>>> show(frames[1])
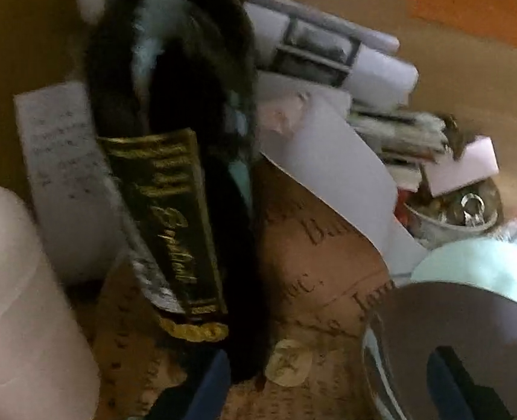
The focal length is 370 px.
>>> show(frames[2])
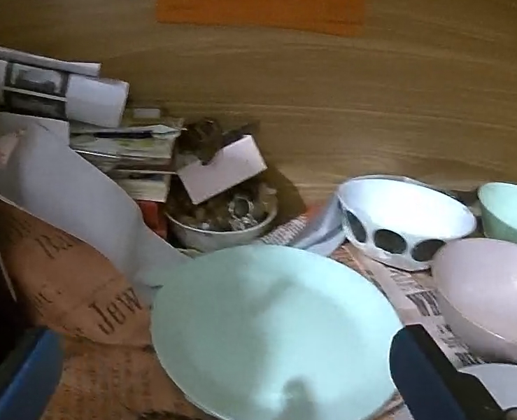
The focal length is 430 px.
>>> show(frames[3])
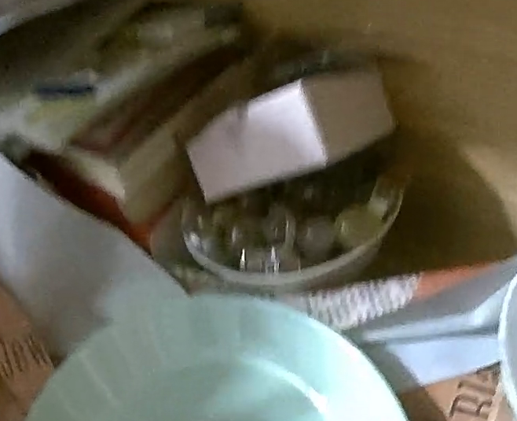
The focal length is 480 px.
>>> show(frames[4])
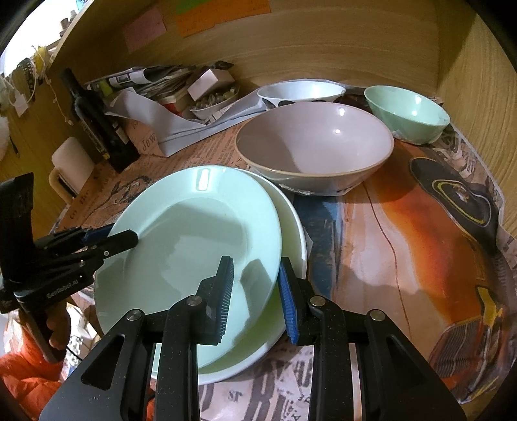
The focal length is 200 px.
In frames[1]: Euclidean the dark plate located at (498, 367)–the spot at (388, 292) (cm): 9
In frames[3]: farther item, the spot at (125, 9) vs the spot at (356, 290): spot at (125, 9)
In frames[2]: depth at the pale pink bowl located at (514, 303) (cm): 34
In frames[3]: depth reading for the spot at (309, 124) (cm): 18
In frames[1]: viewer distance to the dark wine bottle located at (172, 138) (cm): 13
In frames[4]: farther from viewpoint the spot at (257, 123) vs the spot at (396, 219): spot at (257, 123)
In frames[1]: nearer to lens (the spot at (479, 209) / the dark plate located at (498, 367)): dark plate located at (498, 367)
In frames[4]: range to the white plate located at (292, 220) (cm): 12
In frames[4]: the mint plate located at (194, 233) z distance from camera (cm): 15
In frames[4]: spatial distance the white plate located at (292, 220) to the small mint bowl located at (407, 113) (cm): 31
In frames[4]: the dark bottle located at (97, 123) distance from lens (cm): 28
